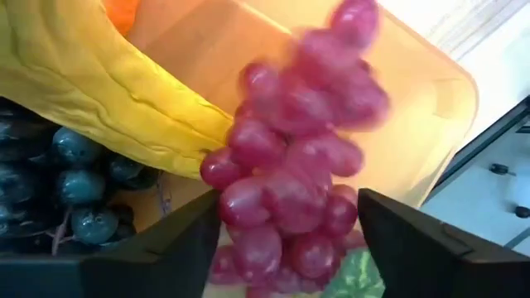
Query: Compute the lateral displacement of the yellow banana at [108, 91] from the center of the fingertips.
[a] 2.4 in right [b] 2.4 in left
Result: b
